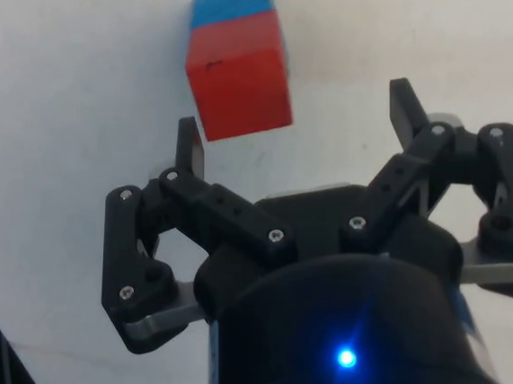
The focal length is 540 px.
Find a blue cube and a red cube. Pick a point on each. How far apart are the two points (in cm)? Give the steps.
Blue cube: at (234, 2), depth ≈ 33.0 cm
Red cube: at (239, 74), depth ≈ 28.1 cm
Offset across the image ≈ 5.4 cm
Depth offset = 33.0 - 28.1 = 4.9 cm
Straight-line distance = √(offset across the image² + depth offset²) = √(5.4² + 4.9²) = 7.3 cm
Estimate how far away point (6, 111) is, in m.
0.418
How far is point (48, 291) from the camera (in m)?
0.550
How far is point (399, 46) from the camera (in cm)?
37.2
